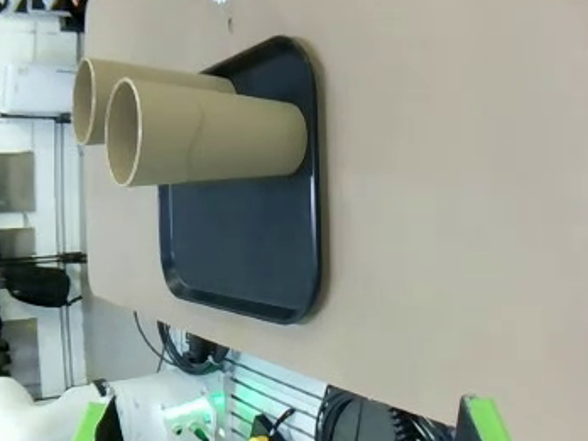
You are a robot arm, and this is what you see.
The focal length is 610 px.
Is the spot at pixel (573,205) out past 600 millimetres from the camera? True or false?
false
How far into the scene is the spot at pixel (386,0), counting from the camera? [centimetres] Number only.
44.4
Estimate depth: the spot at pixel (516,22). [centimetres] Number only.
35.0
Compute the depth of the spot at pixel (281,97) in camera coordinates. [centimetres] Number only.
56.4
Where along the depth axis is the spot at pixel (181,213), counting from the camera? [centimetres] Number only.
75.2
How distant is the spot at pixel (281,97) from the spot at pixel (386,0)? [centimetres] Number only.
15.5
